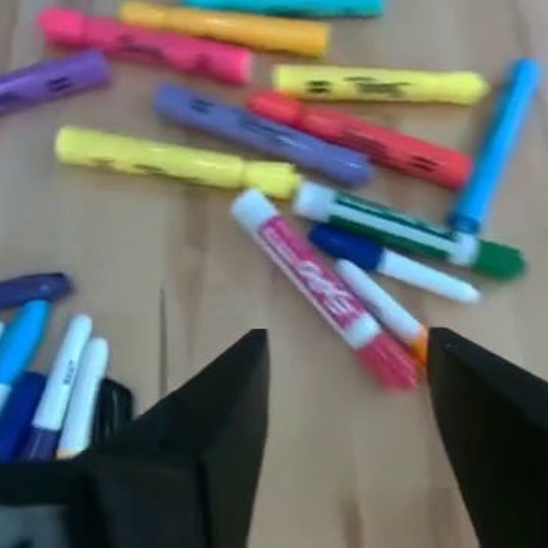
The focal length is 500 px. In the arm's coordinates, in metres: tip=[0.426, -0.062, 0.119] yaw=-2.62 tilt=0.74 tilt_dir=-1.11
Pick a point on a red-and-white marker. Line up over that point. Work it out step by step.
Red-and-white marker: at (321, 289)
Where the gripper would land: (317, 418)
Offset right in the picture ≈ 0.001 m
Offset up in the picture ≈ 0.056 m
Picture right, in the arm's axes = (cos(yaw), sin(yaw)) = (cos(-2.62), sin(-2.62)) = (-0.867, -0.498)
Picture up, in the arm's axes = (-sin(yaw), cos(yaw)) = (0.498, -0.867)
Move = offset right × picture right + offset up × picture up = 0.001 × (-0.867, -0.498) + 0.056 × (0.498, -0.867) = (0.027, -0.049) m
New position = tip + move = (0.426, -0.062) + (0.027, -0.049) = (0.453, -0.111) m
Distance to move = √(0.027² + (-0.049)²) = 0.056 m
Lined up before moving (within 0.02 m)? 0.056 ≥ 0.02, so no
